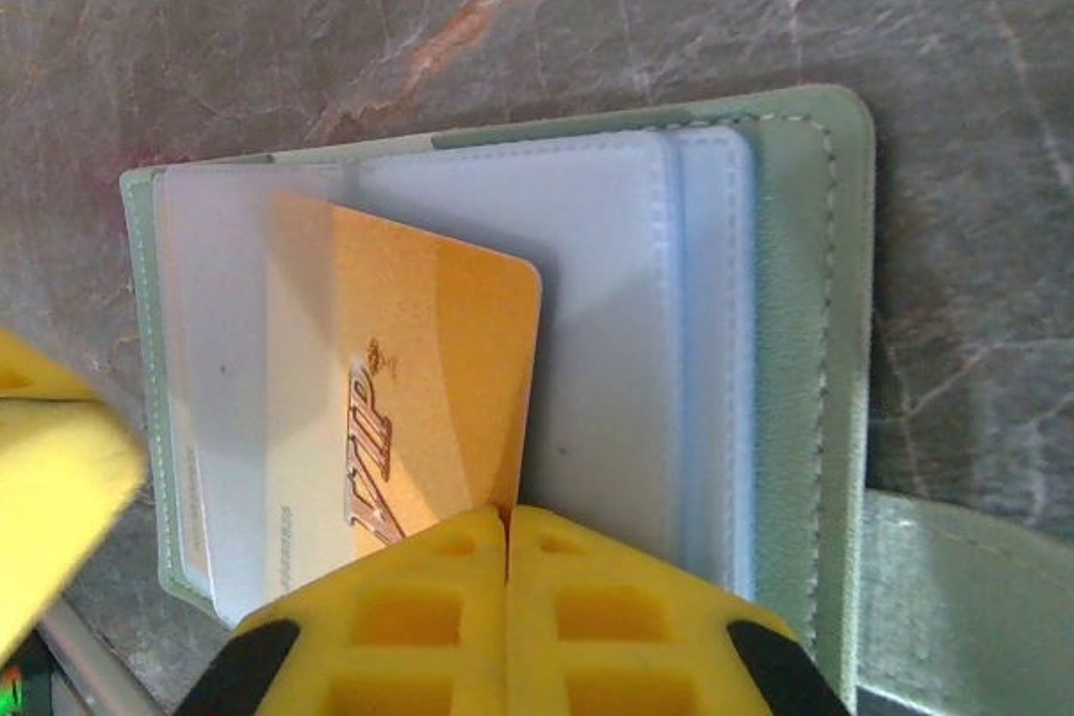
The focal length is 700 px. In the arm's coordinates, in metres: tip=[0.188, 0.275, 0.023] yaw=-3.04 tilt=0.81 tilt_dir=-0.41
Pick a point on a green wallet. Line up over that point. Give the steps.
Green wallet: pixel (805, 398)
Spot straight below the gripper: (554, 524)
Error right in the image ≈ 0.034 m
Error up in the image ≈ 0.025 m
Image right, in the arm's axes = (cos(yaw), sin(yaw)) = (cos(-3.04), sin(-3.04)) = (-0.995, -0.101)
Image up, in the arm's axes = (-sin(yaw), cos(yaw)) = (0.101, -0.995)
Move = error right × image right + error up × image up = 0.034 × (-0.995, -0.101) + 0.025 × (0.101, -0.995) = (-0.031, -0.028) m
Target = tip + move = (0.188, 0.275) + (-0.031, -0.028) = (0.157, 0.247) m
Distance to move = √((-0.031)² + (-0.028)²) = 0.042 m
Lined up before moving (within 0.02 m)? 0.042 ≥ 0.02, so no
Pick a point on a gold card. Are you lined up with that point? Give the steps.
Gold card: pixel (415, 378)
Spot straight below the gripper: (554, 524)
Error right in the image ≈ -0.015 m
Error up in the image ≈ 0.022 m
Image right, in the arm's axes = (cos(yaw), sin(yaw)) = (cos(-3.04), sin(-3.04)) = (-0.995, -0.101)
Image up, in the arm's axes = (-sin(yaw), cos(yaw)) = (0.101, -0.995)
Move = error right × image right + error up × image up = -0.015 × (-0.995, -0.101) + 0.022 × (0.101, -0.995) = (0.017, -0.020) m
Target = tip + move = (0.188, 0.275) + (0.017, -0.020) = (0.205, 0.255) m
Distance to move = √(0.017² + (-0.020)²) = 0.026 m
Lined up (within 0.02 m)? 0.026 ≥ 0.02, so no
